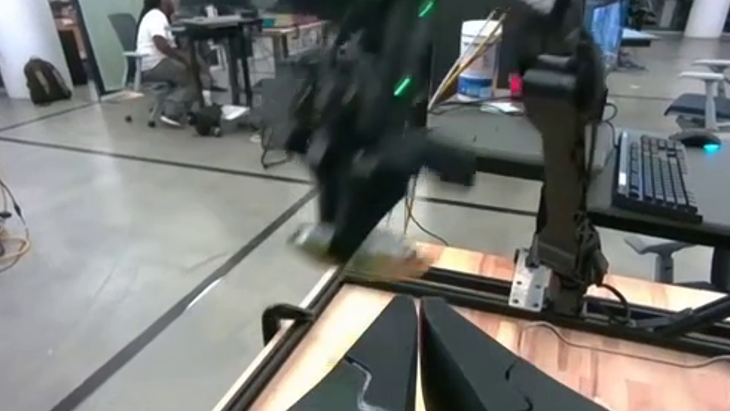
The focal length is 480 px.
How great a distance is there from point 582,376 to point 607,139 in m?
0.702

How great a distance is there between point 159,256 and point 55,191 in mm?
1321

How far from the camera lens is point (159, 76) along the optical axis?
168.98 inches

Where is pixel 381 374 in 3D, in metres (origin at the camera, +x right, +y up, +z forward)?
(0.002, -0.024, 0.068)

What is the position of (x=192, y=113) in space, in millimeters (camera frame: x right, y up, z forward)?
(-1483, 782, 4210)

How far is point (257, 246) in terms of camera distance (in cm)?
261.0

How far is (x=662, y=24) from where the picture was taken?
4.991 metres

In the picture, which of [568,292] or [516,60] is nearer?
[516,60]

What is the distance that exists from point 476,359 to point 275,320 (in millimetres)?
689

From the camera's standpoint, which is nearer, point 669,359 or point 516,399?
point 516,399

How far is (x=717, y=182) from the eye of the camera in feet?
3.340

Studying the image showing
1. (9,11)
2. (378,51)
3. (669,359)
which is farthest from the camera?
(9,11)

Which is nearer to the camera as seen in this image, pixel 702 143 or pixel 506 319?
pixel 506 319

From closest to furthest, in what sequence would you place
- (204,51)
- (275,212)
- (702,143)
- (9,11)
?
(702,143), (275,212), (204,51), (9,11)

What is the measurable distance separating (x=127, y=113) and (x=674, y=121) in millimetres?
4874

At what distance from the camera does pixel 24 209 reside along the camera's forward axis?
3065mm

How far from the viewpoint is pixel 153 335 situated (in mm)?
1978

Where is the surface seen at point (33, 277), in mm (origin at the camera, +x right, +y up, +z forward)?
(-1651, -360, 2387)

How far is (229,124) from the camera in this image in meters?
4.241

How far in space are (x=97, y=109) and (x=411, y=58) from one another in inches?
220.36

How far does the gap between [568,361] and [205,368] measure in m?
1.511

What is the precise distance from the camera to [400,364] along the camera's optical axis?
0.071m

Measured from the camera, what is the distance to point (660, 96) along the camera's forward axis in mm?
3947
